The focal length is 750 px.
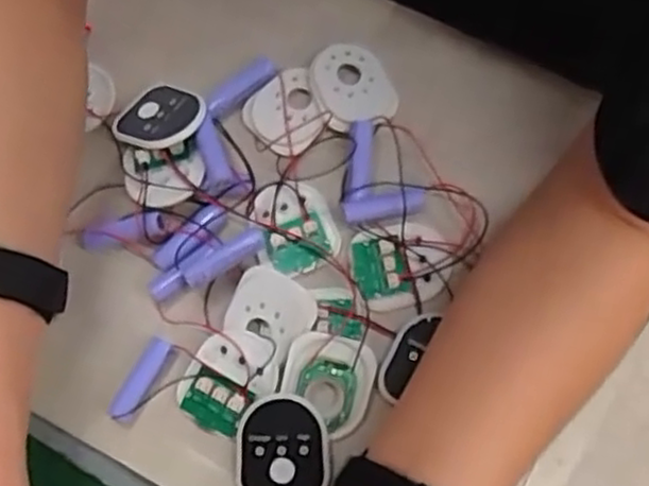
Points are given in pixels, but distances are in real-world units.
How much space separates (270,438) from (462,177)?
0.198 meters

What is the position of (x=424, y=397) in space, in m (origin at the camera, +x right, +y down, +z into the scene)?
(0.046, 0.071, 0.345)

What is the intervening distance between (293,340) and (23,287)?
0.144 metres

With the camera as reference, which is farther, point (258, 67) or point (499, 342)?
point (258, 67)

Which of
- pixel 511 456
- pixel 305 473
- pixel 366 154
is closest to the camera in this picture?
pixel 511 456

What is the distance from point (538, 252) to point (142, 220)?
22.4 centimetres

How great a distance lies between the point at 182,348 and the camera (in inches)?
17.09

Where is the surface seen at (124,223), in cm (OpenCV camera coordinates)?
(-11.8, -1.2, 44.5)

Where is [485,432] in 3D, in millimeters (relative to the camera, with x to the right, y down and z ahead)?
(69, 81, 321)

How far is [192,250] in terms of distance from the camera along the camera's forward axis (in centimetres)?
44.4

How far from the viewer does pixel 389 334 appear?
42.7 cm

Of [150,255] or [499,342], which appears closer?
[499,342]

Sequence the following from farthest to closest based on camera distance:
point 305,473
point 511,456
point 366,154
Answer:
point 366,154 → point 305,473 → point 511,456

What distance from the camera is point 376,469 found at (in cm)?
33.5

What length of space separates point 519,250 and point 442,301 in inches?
2.86

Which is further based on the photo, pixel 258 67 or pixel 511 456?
pixel 258 67

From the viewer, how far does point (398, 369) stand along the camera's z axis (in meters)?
0.417

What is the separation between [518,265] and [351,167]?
13.1cm

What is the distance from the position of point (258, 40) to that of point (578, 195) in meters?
0.248

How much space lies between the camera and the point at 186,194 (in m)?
0.445

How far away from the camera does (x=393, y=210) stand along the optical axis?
1.426ft

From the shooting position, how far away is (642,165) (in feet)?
1.081

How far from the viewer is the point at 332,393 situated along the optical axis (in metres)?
0.426
